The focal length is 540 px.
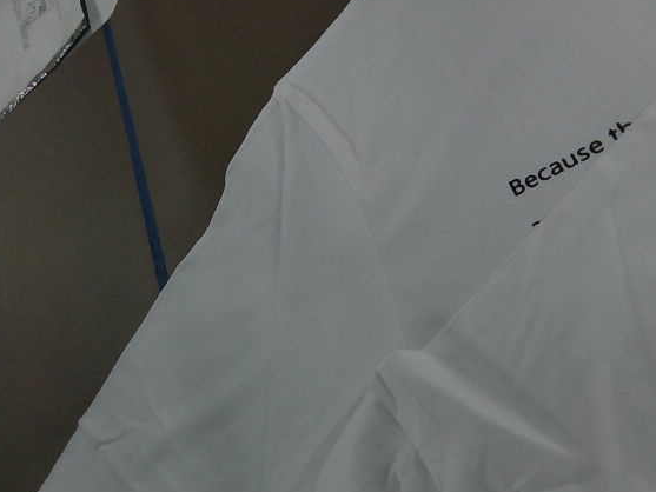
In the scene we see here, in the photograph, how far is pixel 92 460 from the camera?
0.382 m

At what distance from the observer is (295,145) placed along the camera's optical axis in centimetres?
35.2

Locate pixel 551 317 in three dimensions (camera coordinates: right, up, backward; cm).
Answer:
(10.3, -3.3, -25.1)

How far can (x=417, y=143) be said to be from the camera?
0.306 meters

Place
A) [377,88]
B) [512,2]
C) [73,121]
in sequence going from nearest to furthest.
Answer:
[512,2] → [377,88] → [73,121]

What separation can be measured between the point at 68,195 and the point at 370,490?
1.148 ft

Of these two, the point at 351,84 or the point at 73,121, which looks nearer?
the point at 351,84

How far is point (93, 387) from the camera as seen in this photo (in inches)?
15.64

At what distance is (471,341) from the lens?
267 millimetres

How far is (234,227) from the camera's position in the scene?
362mm

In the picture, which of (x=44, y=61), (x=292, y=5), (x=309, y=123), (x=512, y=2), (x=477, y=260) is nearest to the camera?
(x=477, y=260)

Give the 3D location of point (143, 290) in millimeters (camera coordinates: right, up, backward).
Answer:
(-134, -32, -394)

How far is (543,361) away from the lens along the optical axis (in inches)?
9.78

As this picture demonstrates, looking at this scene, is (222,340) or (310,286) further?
(222,340)

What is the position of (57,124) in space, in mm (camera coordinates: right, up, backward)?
(-248, 112, -499)

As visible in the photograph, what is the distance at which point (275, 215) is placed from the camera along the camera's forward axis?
34.7 cm

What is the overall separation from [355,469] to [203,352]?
0.126 metres

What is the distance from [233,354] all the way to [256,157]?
0.131 meters

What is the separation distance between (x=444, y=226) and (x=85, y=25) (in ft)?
2.044

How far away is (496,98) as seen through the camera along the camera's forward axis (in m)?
0.288

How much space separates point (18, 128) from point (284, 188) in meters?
0.340

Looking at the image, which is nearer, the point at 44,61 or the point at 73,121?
the point at 73,121

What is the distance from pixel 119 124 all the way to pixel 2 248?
170 mm
